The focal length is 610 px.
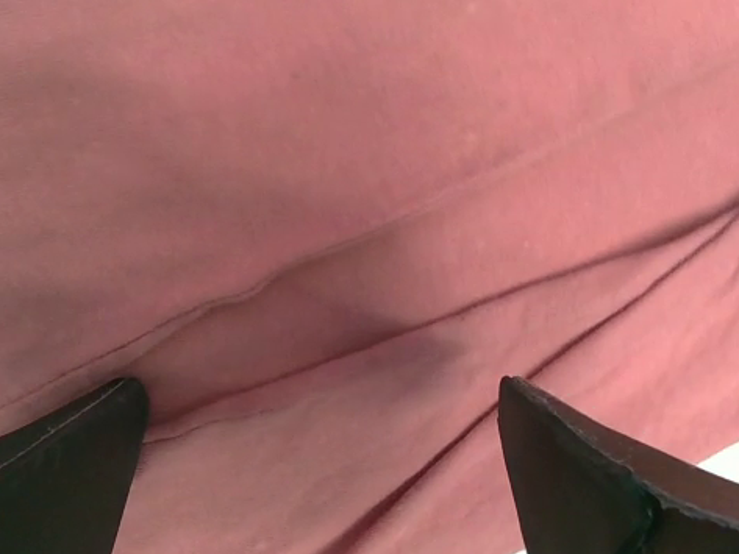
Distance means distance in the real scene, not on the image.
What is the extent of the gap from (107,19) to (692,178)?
155 millimetres

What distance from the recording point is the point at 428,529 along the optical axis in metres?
0.193

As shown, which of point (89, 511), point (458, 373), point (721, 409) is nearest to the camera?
point (89, 511)

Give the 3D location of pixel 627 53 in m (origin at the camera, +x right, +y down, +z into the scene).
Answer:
(0.064, -0.056, 0.154)

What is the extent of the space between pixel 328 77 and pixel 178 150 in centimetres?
3.6

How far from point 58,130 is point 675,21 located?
0.484 ft

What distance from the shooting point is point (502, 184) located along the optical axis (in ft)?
0.515

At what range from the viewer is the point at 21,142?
0.121 m

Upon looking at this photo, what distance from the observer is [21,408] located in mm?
139

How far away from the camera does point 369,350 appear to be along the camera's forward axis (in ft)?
0.525

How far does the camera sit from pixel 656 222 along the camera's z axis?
0.175m

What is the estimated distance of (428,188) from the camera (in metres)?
0.151

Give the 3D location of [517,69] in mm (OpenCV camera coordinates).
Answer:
(35, -50, 147)

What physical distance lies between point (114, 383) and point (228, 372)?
28 mm

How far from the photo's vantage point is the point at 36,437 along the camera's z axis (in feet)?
0.327

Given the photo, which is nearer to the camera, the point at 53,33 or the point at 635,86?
the point at 53,33

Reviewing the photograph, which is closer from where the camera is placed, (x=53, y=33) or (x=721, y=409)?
(x=53, y=33)

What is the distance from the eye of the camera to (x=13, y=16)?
4.45 inches

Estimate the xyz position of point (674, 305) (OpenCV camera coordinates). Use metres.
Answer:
(0.094, 0.009, 0.189)

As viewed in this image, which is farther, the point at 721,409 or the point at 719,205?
the point at 721,409

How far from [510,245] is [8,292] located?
0.122 m

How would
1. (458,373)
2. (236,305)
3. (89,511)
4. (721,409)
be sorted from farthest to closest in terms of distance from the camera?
(721,409), (458,373), (236,305), (89,511)

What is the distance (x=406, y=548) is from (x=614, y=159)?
13.3 cm
